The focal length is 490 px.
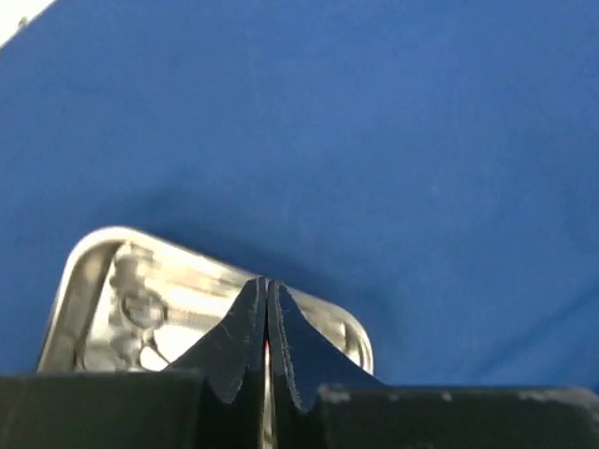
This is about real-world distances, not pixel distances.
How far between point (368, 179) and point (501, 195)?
0.238 ft

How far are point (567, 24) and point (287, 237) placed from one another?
18.4cm

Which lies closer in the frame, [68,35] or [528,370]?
[68,35]

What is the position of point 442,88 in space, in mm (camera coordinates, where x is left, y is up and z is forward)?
(-75, 72, 264)

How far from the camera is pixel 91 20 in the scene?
0.848 feet

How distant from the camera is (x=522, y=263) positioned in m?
0.274

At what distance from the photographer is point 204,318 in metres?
0.275

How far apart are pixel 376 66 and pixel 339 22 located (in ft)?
0.099

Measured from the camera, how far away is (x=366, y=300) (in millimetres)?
276

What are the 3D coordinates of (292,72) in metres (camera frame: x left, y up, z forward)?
(0.004, 0.081, 0.263)

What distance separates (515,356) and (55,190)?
0.277 meters

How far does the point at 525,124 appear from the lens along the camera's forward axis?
0.267m

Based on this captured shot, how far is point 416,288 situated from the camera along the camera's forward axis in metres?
0.276

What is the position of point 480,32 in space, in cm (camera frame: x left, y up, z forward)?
(-9.4, 10.0, 26.1)

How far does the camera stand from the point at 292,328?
10.2cm

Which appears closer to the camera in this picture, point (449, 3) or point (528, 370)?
point (449, 3)

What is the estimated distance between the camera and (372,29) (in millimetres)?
260

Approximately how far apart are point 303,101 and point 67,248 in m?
0.157

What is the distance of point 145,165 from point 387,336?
0.166 meters

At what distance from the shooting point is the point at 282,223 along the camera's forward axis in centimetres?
27.1
